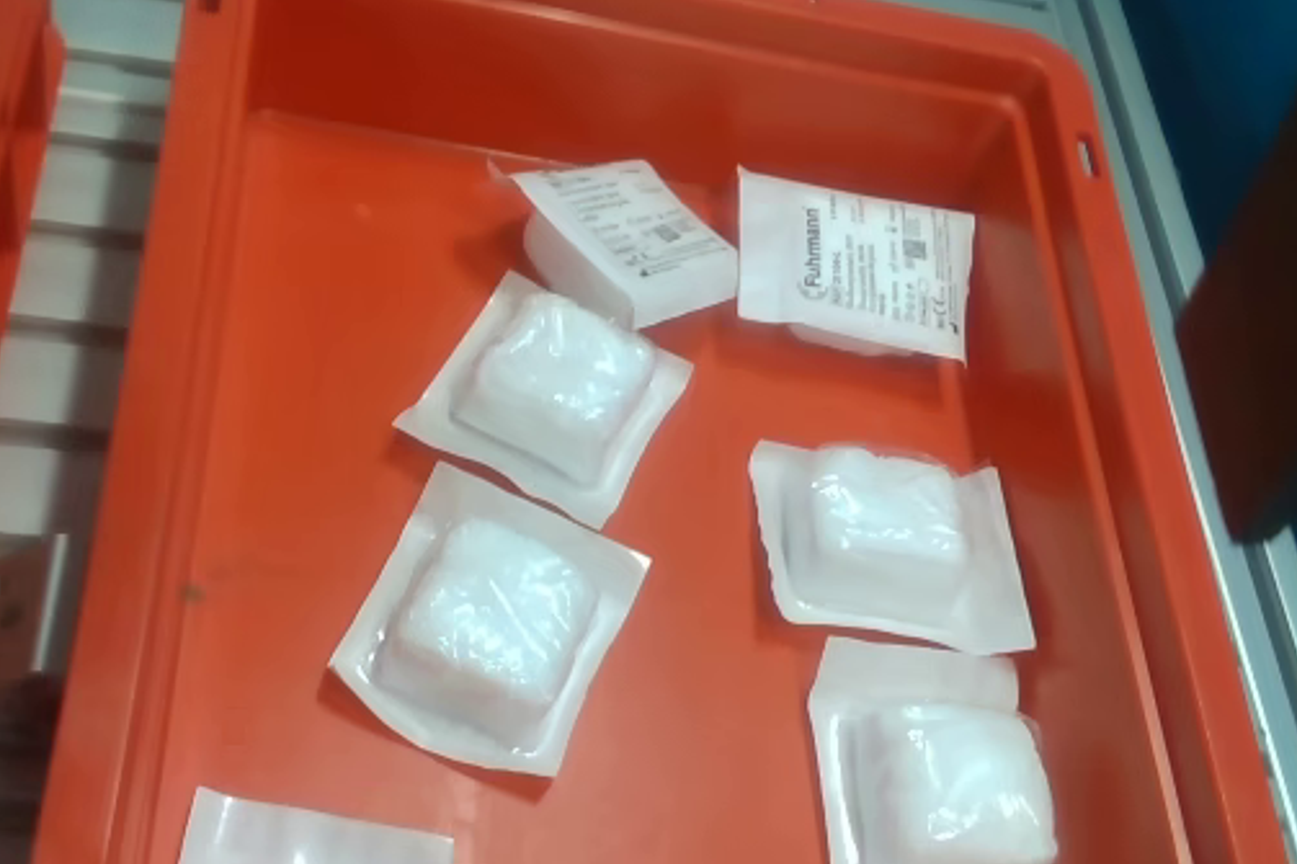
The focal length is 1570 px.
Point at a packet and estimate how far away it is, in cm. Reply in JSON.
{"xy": [480, 633], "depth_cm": 42.9}
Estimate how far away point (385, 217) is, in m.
0.535
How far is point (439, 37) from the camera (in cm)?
52.4
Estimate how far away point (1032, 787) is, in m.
0.454
